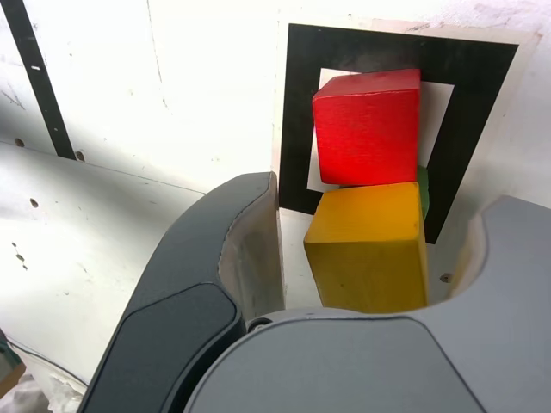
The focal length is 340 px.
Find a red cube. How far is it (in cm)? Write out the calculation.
Location: (368, 128)
Opposite edges: (314, 127), (418, 127)
Size in pixels = 418 - 314 = 104 px
True size ~ 4.0 cm
Distance from the camera = focal length * true size / size in pixels = 340 * 4.0 / 104 = 13.1 cm
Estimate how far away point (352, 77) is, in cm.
15.6
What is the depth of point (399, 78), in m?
0.137
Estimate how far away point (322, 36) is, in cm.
15.7
